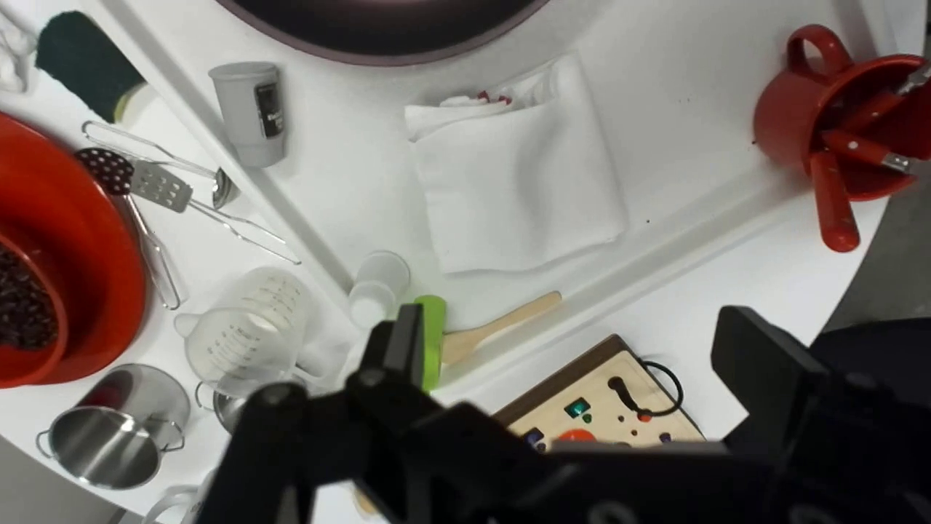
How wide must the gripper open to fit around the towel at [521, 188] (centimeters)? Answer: 14.9 centimeters.
